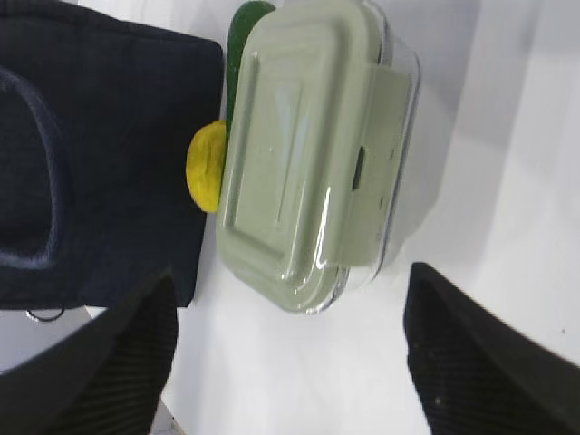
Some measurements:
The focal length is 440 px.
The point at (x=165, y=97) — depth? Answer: The depth is 349 mm.
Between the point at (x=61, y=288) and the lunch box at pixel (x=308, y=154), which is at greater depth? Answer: It would be the point at (x=61, y=288).
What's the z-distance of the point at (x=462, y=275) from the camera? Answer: Depth: 200 mm.
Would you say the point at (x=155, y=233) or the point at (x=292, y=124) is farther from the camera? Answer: Probably the point at (x=155, y=233).
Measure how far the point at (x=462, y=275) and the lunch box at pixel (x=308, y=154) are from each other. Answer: My estimate is 87 mm.
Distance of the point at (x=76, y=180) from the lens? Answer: Depth: 314 mm.
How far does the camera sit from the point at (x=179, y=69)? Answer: Maybe 357 mm.
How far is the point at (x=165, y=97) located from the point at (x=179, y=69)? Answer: Best guess: 27 mm.
